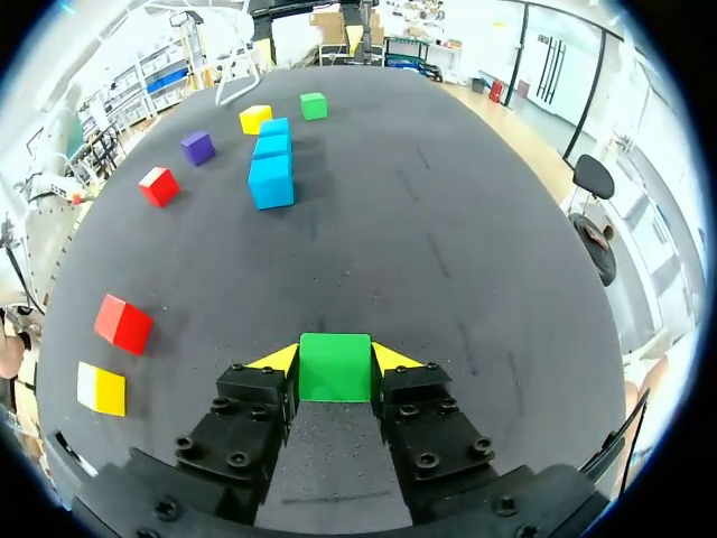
3D dist the spot at pixel column 156, row 382 to the spot at pixel column 185, row 253 (meters): 0.10
proximity winner the spot at pixel column 410, row 324 vs the spot at pixel column 214, row 139: spot at pixel column 410, row 324
the spot at pixel column 474, row 154 z distance from camera (meters): 0.24
far object the spot at pixel column 156, row 382 vs the spot at pixel column 404, row 391: spot at pixel column 156, row 382
